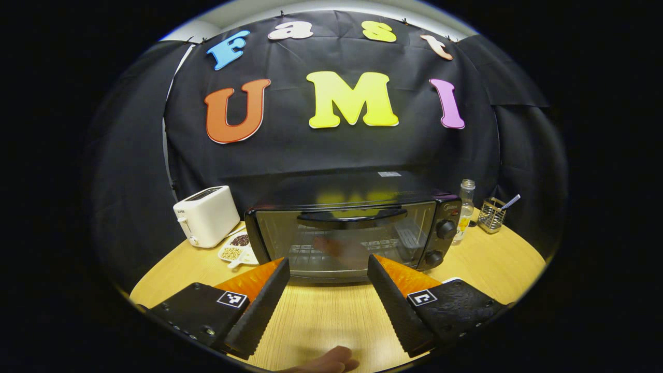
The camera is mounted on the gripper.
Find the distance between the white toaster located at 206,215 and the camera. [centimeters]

34.3 cm

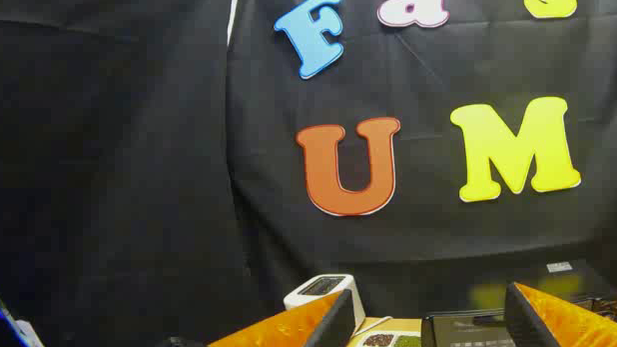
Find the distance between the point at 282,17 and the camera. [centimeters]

97.1 cm

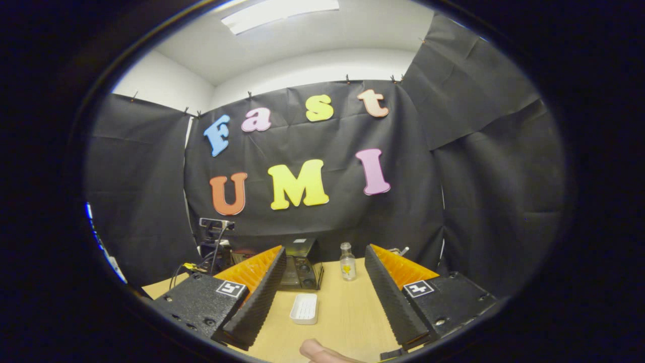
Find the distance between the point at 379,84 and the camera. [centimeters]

100.2 cm

